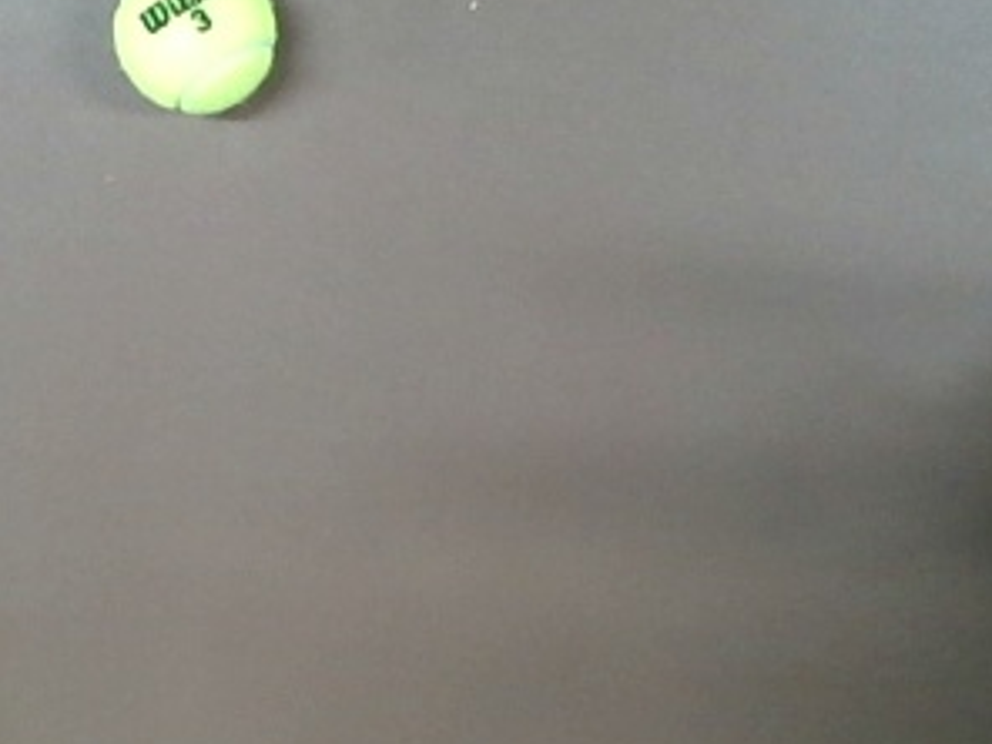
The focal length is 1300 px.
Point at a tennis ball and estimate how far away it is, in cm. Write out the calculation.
Location: (192, 18)
Edges: (115, 31), (276, 31)
Span in the image = 276 − 115 = 161 px
Real span ≈ 6.8 cm
Depth = focal length × real span / span in the image = 1300 × 6.8 / 161 = 54.9 cm
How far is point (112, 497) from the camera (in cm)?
64.3
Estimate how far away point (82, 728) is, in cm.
67.0
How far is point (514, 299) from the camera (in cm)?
61.5
